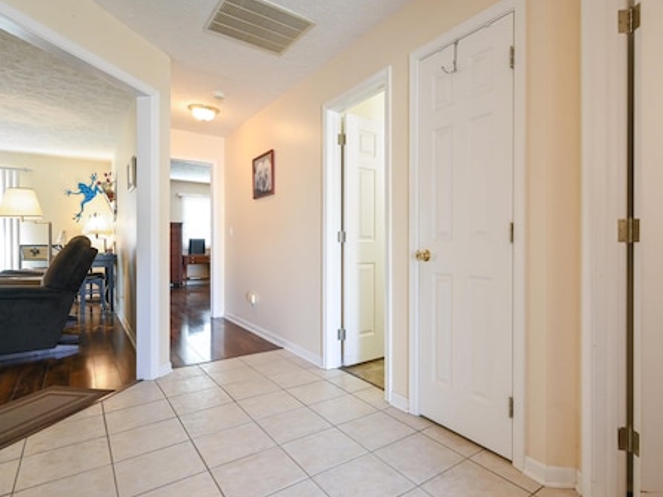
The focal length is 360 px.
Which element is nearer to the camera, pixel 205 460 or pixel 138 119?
pixel 205 460

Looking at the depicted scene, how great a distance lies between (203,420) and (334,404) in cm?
72

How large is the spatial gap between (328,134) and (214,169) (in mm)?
2556

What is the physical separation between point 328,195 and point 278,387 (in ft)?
4.69

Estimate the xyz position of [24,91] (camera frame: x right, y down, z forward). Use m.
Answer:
(-2.86, -1.49, 3.90)

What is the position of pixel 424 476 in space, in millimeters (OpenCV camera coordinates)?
(399, 951, 1466)

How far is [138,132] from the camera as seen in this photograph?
2.87 meters

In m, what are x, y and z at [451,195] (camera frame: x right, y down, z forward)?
(0.63, -0.28, 1.81)

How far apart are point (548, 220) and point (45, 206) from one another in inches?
295

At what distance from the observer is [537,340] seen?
141 centimetres

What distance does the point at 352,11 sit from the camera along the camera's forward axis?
2.22 m

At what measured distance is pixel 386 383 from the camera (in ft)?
7.30

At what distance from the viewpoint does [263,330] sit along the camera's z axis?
3920 millimetres

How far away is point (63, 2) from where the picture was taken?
222 centimetres

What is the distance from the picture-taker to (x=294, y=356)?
10.5ft

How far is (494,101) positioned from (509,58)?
7.2 inches

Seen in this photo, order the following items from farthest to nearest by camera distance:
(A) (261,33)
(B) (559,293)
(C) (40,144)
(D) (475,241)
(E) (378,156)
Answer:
(C) (40,144) → (E) (378,156) → (A) (261,33) → (D) (475,241) → (B) (559,293)

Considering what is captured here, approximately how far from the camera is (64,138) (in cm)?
556

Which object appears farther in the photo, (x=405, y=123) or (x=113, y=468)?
(x=405, y=123)

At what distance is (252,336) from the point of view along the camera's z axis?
3.98 m

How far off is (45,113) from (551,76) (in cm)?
519

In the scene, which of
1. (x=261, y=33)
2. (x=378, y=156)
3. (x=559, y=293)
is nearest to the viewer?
(x=559, y=293)

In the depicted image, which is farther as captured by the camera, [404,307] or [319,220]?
[319,220]
